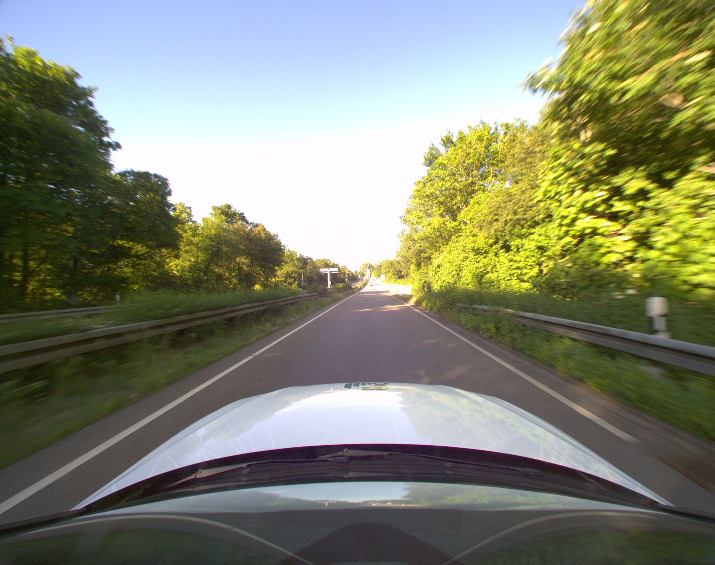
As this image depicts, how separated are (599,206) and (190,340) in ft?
32.9

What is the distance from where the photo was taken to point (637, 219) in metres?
5.78

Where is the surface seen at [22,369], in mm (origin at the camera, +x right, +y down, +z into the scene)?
(-4125, 1065, 3246)

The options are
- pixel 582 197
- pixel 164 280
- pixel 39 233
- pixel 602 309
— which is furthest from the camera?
pixel 164 280

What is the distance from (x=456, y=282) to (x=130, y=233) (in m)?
19.7

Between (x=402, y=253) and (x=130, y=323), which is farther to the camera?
(x=402, y=253)

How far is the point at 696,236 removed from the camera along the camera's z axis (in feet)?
15.1

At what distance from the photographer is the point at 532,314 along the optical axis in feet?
18.7

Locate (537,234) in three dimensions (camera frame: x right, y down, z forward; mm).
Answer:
(6217, -1618, 9490)

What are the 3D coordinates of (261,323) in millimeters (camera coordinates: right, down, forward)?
(-3687, 1519, 9731)

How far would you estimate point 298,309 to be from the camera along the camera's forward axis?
1381 cm

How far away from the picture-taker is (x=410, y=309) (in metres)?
15.8

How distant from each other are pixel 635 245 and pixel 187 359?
9947 mm

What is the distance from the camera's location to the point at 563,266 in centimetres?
789

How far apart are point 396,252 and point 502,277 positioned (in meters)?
23.1

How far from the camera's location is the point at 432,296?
14.5 metres

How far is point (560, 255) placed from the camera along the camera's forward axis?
29.5 ft

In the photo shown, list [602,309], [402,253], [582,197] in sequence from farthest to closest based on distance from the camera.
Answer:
[402,253], [582,197], [602,309]

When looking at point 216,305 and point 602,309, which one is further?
point 216,305

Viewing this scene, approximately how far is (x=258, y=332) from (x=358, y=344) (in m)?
3.78

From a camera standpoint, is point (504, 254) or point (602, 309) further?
point (504, 254)

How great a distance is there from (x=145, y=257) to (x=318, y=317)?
14509 millimetres

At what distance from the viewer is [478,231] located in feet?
49.2
